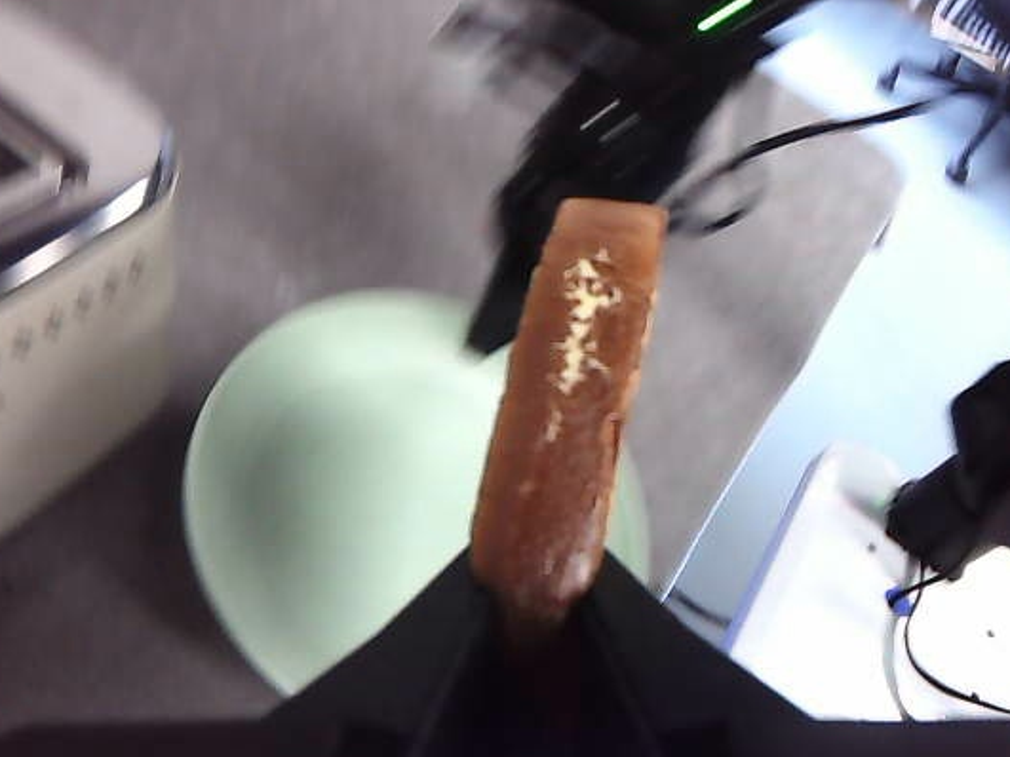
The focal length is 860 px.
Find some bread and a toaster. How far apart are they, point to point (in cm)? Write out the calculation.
Bread: at (577, 354), depth ≈ 10.6 cm
Toaster: at (44, 164), depth ≈ 31.9 cm
Offset in the image plane ≈ 20.0 cm
Depth offset = 31.9 − 10.6 = 21.3 cm
Straight-line distance = √(offset in the image plane² + depth offset²) = √(20.0² + 21.3²) = 29.2 cm
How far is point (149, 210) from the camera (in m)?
0.334
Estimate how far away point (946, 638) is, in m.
0.542
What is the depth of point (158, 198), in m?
0.338
